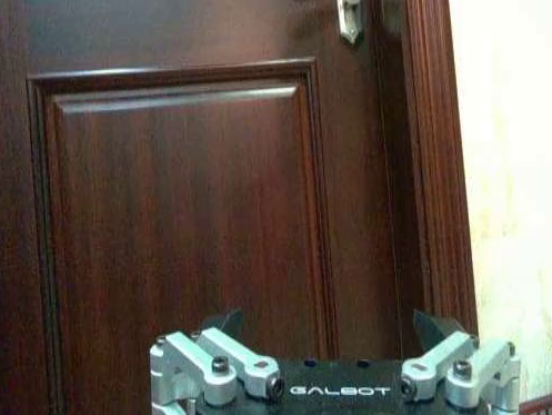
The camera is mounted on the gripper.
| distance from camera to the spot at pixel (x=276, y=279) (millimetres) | 596 |
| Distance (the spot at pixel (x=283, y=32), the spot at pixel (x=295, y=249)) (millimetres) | 275 |
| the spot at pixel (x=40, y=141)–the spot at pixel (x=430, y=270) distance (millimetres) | 591 |
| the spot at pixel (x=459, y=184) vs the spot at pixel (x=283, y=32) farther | spot at pixel (x=283, y=32) |
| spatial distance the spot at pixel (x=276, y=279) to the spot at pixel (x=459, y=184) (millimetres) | 307 |
